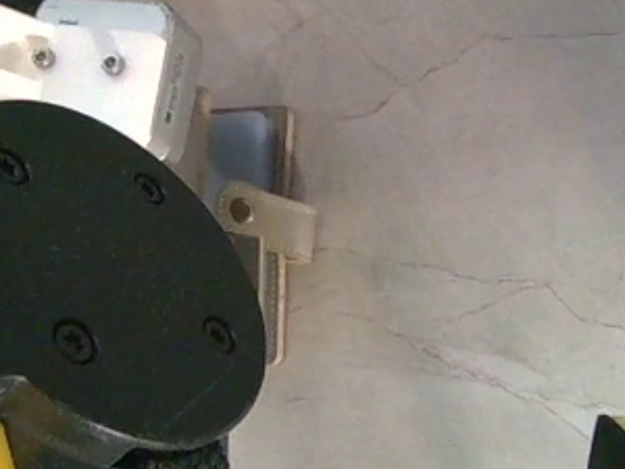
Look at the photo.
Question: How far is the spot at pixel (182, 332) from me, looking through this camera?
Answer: The estimated depth of the spot at pixel (182, 332) from the camera is 11.6cm.

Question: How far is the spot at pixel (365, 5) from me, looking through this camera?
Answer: The estimated depth of the spot at pixel (365, 5) from the camera is 31.0cm.

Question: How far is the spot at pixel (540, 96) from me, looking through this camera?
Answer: The estimated depth of the spot at pixel (540, 96) from the camera is 26.8cm.

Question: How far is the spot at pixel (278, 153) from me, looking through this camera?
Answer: The estimated depth of the spot at pixel (278, 153) from the camera is 32.5cm.

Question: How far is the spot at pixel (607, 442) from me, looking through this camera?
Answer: The estimated depth of the spot at pixel (607, 442) from the camera is 9.2cm.

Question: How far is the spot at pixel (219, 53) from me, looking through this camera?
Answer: The estimated depth of the spot at pixel (219, 53) from the camera is 35.7cm.

